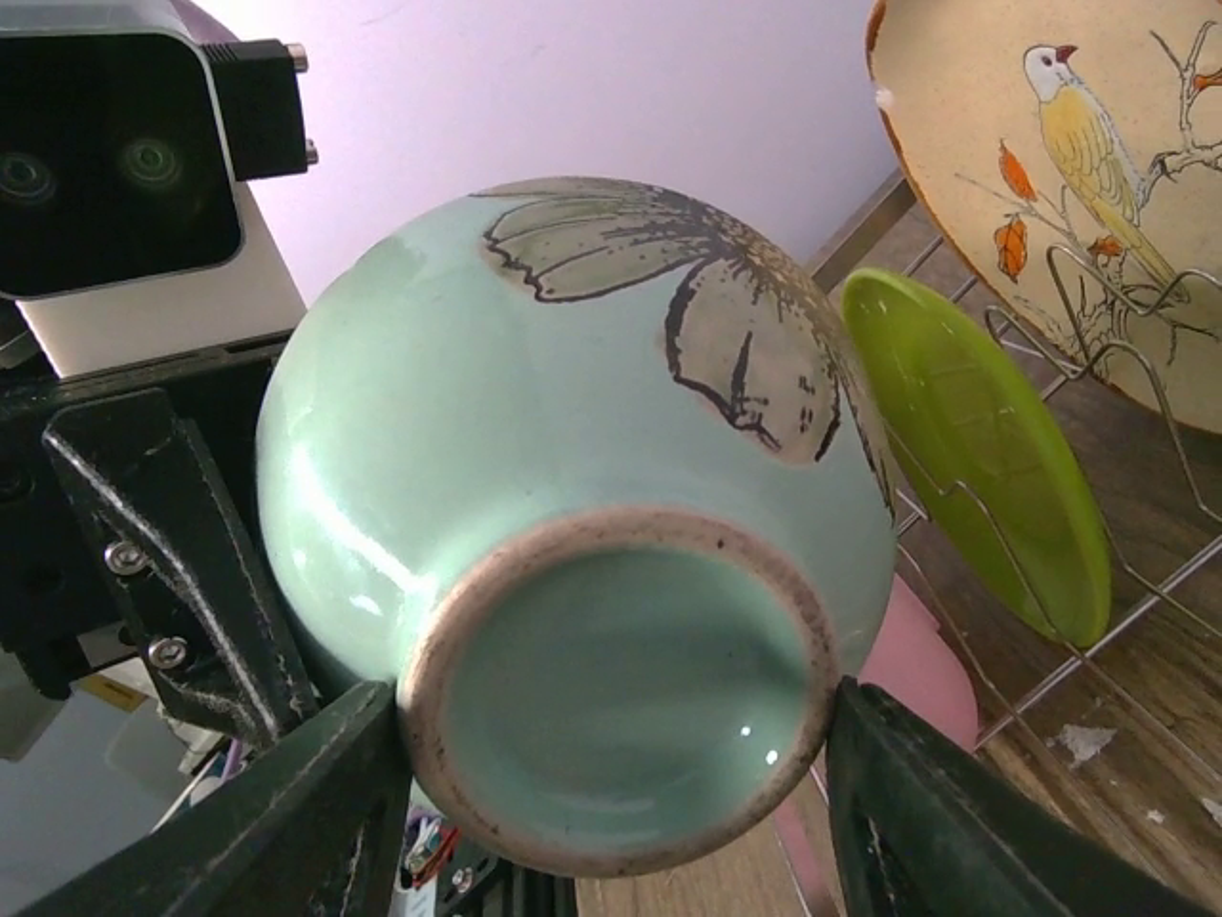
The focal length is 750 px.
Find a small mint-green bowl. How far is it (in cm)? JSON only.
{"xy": [575, 491], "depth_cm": 8.0}
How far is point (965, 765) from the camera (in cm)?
6.9
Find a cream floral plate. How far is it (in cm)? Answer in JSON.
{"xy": [1054, 123], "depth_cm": 24.3}
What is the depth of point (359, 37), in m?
0.622
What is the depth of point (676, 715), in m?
0.093
